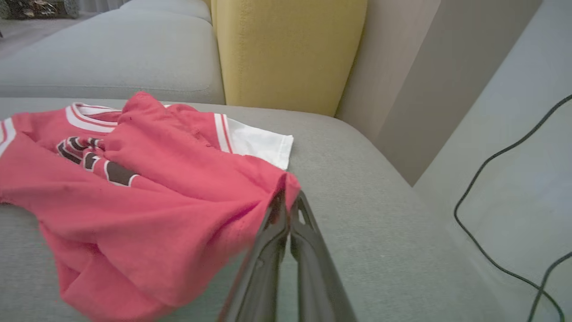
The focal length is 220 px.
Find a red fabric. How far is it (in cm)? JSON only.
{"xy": [147, 188], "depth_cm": 15.3}
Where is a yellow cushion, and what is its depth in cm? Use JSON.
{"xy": [286, 49], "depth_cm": 48.4}
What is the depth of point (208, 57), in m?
0.756
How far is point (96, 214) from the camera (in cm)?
14.0
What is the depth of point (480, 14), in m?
0.390
